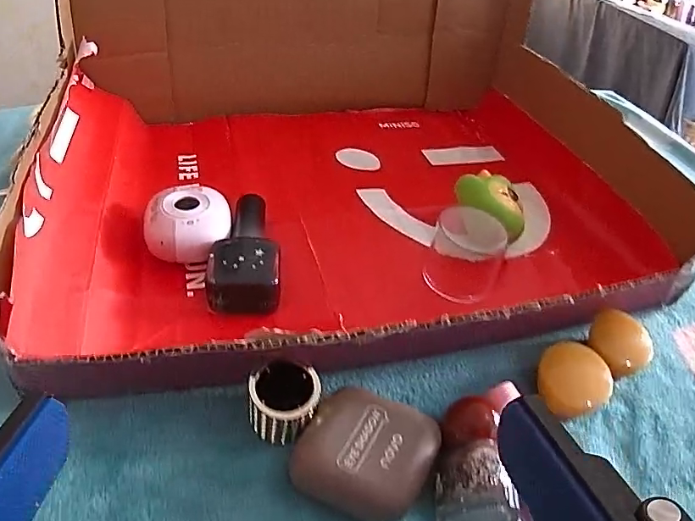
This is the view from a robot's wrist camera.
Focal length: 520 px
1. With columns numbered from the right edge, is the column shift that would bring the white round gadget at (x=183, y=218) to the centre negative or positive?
negative
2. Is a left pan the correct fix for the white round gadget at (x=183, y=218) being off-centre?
yes
